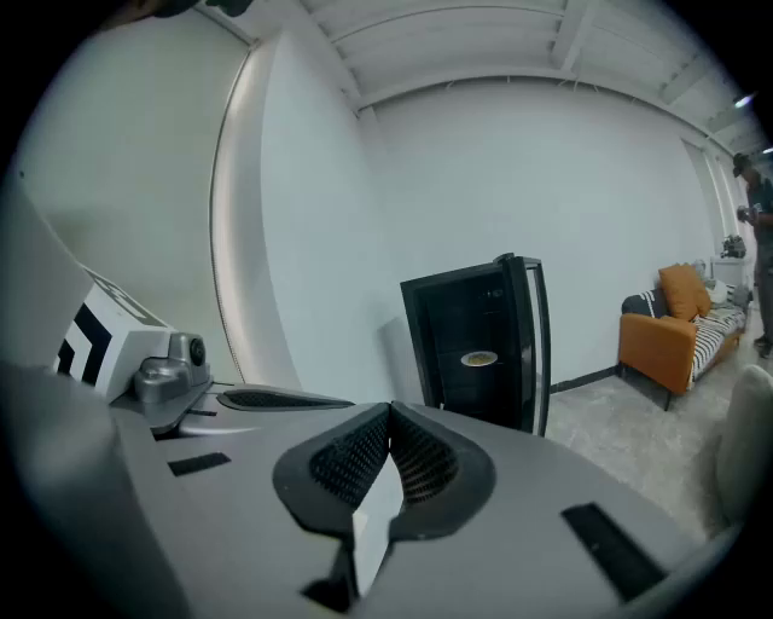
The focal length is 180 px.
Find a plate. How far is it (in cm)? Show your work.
Position in the image: (480, 358)
Endpoints: (460, 359), (497, 359)
Size in the image = 497 - 460 = 37 px
Actual size ≈ 15.8 cm
Depth = focal length · actual size / size in the image = 180 · 15.8 / 37 = 76.9 cm
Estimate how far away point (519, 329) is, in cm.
51.9
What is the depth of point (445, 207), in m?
1.203
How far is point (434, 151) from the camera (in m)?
1.155
